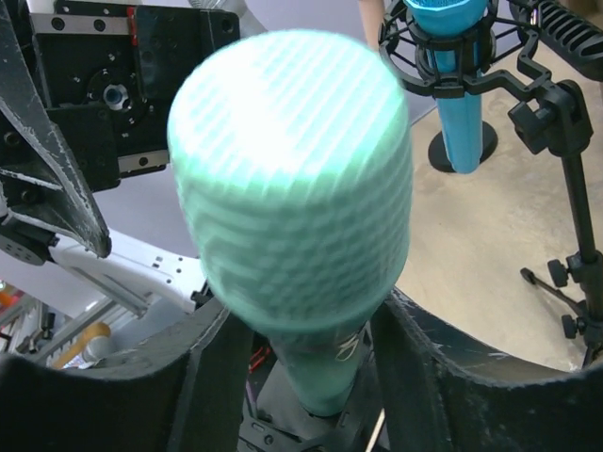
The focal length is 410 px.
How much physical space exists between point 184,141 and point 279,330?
0.045m

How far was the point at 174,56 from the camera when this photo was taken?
0.803 ft

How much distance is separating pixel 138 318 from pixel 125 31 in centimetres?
73.4

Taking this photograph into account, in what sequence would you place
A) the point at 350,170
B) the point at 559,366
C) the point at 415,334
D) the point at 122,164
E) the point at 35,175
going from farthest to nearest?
the point at 559,366
the point at 122,164
the point at 35,175
the point at 415,334
the point at 350,170

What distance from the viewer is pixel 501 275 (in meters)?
0.488

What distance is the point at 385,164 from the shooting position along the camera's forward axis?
0.210 feet

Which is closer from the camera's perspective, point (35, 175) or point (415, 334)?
point (415, 334)

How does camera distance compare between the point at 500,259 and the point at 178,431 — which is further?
the point at 500,259

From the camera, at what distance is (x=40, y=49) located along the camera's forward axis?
0.209 meters

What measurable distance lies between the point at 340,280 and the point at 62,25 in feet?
0.718

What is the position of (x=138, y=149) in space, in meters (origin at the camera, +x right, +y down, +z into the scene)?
(-0.102, -0.048, 0.260)

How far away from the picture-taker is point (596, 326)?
1.107 ft

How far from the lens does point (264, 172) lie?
0.061 meters

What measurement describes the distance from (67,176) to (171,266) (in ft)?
1.205

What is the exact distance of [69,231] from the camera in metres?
0.196

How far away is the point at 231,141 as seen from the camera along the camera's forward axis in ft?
0.208

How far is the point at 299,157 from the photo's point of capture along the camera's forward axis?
0.201 ft

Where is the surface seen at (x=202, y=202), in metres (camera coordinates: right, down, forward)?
(-0.016, -0.004, 0.067)

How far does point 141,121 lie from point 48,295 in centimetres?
96.1

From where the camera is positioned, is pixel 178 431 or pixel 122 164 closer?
pixel 178 431

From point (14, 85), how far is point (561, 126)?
0.262 m

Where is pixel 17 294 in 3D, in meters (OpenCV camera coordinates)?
(-0.956, 0.230, 1.389)

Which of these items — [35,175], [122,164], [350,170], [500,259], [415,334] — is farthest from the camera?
[500,259]
